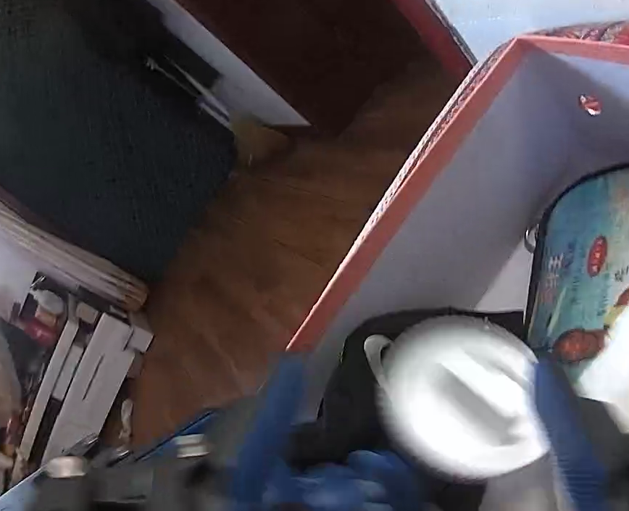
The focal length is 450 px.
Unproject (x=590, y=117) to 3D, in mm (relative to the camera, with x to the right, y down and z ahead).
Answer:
(201, -104, 273)

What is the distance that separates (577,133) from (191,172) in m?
1.960

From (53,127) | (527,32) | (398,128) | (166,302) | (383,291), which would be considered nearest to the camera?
(383,291)

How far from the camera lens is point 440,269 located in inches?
12.32

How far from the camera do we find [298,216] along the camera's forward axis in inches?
59.81

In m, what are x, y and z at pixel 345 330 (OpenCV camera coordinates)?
(0.020, 0.050, 0.294)

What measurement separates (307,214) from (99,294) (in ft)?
3.879

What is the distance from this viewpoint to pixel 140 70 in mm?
1741

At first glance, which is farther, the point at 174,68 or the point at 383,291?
the point at 174,68

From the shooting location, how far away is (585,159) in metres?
0.312

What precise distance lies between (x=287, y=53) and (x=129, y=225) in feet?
3.600

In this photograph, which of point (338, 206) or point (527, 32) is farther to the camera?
point (338, 206)

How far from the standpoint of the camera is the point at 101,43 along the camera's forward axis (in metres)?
1.484

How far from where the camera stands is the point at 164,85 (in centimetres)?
183.4

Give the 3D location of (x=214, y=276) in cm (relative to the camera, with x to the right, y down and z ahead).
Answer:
(-39.9, 8.4, 174.4)

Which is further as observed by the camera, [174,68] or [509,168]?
[174,68]

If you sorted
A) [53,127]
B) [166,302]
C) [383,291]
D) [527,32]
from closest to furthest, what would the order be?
[383,291]
[527,32]
[53,127]
[166,302]

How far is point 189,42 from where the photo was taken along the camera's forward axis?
1531 millimetres

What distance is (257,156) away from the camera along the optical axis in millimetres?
2008

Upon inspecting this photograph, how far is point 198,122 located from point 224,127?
0.137m

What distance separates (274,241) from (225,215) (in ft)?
1.687

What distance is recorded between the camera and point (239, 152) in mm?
2112

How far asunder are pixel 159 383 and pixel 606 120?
1763 mm
